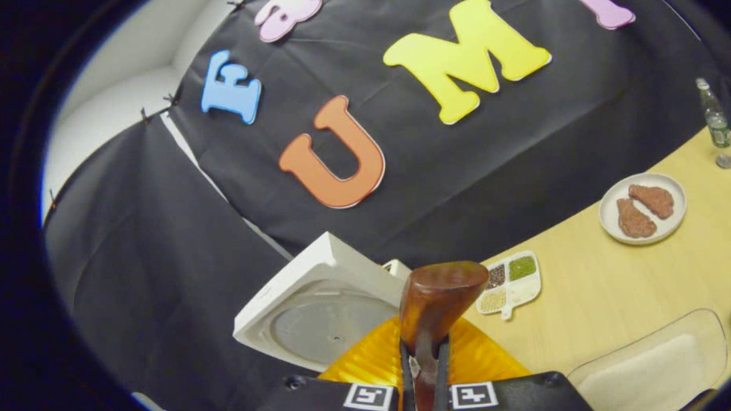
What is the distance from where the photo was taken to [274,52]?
66.6cm

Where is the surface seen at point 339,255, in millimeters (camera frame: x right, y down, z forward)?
(-22, 44, 199)

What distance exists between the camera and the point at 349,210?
797 mm

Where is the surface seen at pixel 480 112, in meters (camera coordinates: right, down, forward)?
(0.276, -0.270, 0.557)

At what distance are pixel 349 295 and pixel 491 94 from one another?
60.1cm

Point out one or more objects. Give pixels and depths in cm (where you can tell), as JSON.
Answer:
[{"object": "spoon", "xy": [437, 296], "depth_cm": 7.6}, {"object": "bottle", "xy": [716, 126]}, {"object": "clear rice container", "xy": [652, 376]}, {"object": "open lid", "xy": [322, 312], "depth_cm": 23.9}]

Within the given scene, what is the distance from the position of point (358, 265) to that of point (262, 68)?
0.835m

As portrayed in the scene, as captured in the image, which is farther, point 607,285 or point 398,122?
point 398,122

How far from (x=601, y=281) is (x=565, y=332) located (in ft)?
0.429

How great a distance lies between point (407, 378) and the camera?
7.5cm

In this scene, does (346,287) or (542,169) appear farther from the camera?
(542,169)

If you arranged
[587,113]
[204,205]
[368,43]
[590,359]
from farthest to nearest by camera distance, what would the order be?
1. [204,205]
2. [368,43]
3. [587,113]
4. [590,359]

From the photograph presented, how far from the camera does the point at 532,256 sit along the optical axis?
49.0 cm

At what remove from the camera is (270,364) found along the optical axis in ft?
2.847

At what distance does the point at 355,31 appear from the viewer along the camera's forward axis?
575 millimetres

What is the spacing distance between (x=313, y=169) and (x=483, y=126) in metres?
0.506

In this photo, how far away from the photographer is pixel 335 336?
0.263m

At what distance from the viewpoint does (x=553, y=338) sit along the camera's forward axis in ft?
0.976
